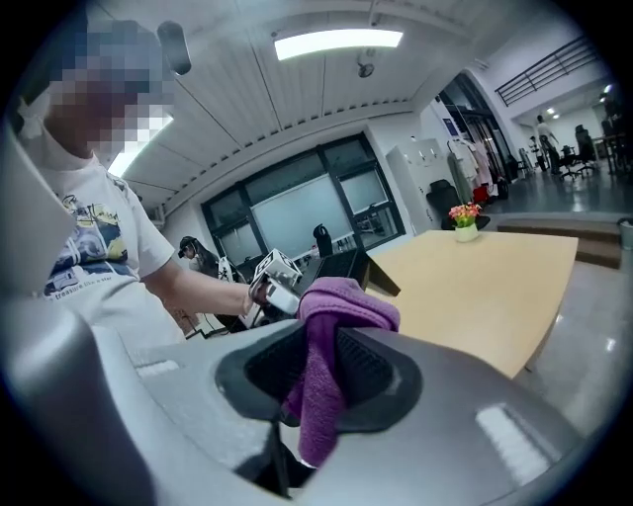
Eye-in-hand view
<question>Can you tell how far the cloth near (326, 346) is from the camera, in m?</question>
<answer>Depth: 0.096 metres.</answer>
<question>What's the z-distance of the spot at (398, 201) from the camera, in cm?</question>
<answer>Approximately 241.1 centimetres.</answer>
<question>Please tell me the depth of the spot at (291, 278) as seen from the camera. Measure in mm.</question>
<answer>286 millimetres from the camera.</answer>
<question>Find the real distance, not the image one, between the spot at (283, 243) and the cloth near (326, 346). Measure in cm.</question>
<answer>~260.5 centimetres</answer>
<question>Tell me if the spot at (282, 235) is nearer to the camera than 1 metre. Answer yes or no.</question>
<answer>no</answer>
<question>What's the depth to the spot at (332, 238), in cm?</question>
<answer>Approximately 262.6 centimetres.</answer>
